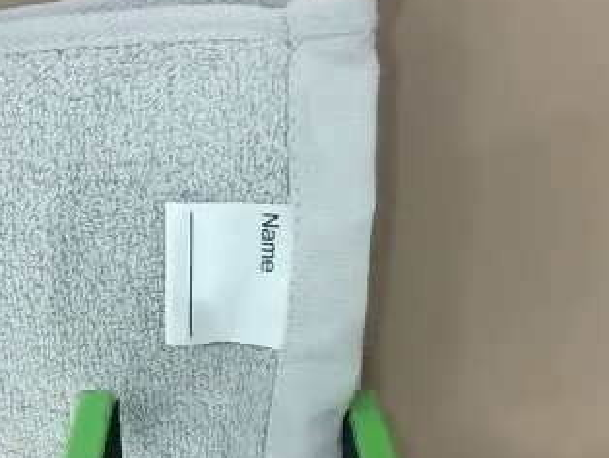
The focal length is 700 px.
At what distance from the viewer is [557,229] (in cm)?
14.7

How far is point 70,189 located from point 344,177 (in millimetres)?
60

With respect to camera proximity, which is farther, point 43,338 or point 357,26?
point 43,338

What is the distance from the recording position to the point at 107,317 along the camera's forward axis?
15.3 cm

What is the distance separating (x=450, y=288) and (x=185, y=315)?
0.190ft

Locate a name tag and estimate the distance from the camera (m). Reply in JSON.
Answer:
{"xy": [227, 270], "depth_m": 0.146}

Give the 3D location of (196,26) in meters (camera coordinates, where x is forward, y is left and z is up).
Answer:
(0.139, 0.021, 0.041)

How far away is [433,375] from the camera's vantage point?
15.7 centimetres

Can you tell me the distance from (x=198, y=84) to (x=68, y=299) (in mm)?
58

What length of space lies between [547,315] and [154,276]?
0.288 feet

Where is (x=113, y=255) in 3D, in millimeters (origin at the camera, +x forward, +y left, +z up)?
(150, 41, -6)

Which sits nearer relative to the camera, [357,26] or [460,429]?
[357,26]

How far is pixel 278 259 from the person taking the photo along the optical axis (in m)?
0.14

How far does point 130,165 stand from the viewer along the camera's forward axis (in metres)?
0.15

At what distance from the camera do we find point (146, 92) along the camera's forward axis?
0.469ft

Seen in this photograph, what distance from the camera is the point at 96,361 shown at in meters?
0.16

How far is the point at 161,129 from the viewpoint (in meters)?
0.14
